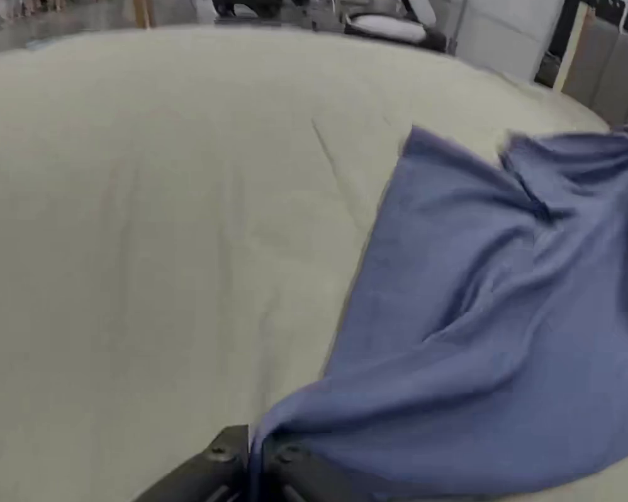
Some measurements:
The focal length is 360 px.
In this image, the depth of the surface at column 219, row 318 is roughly 0.234 m.
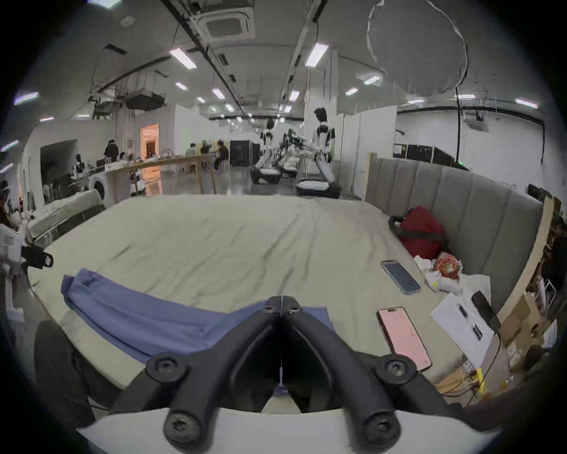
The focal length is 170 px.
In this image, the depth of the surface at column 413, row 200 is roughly 0.640 m.
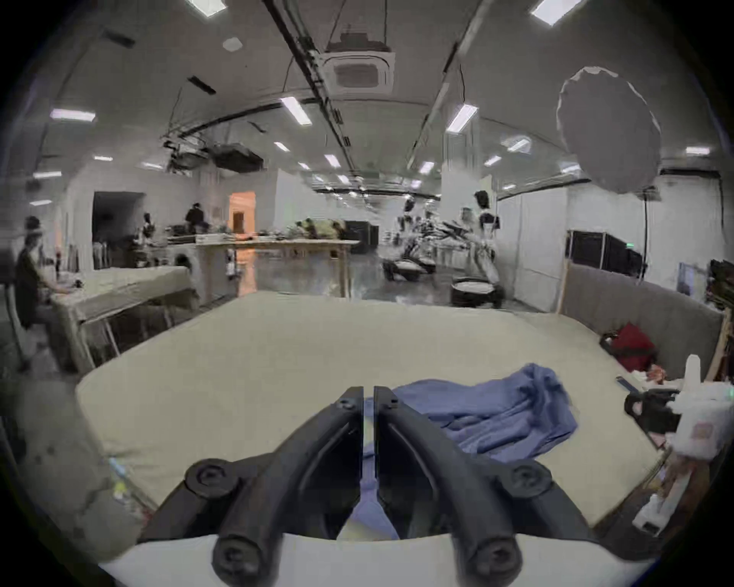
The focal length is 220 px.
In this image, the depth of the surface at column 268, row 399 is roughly 0.405 m.
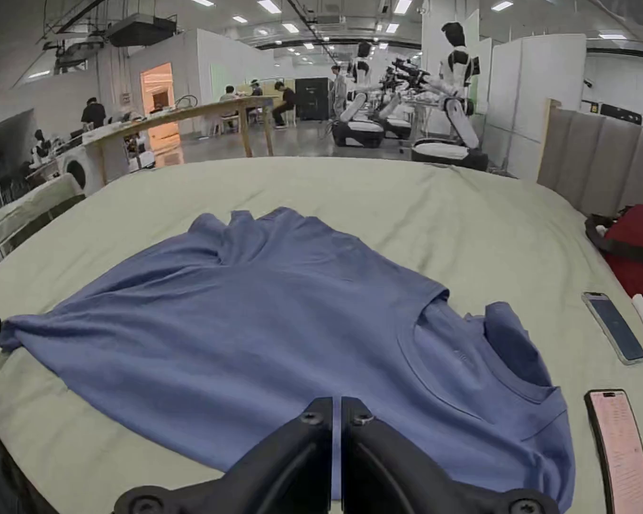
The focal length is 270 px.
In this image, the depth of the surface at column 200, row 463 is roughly 0.160 m.
